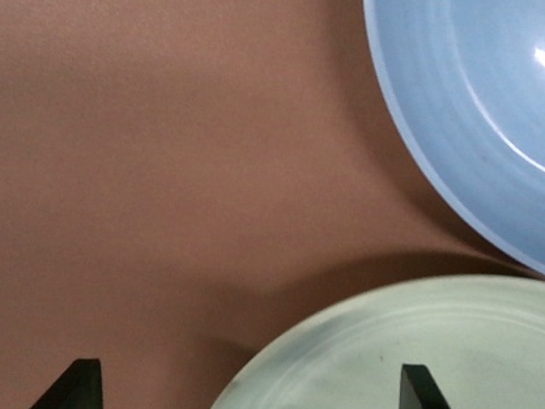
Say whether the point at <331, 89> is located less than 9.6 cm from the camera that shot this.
No.
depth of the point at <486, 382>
18.1 cm.
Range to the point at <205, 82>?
17.6 cm.
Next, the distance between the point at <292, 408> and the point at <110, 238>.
9.3 cm.
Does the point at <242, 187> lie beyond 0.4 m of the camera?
No.
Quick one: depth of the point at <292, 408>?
19.1 cm.
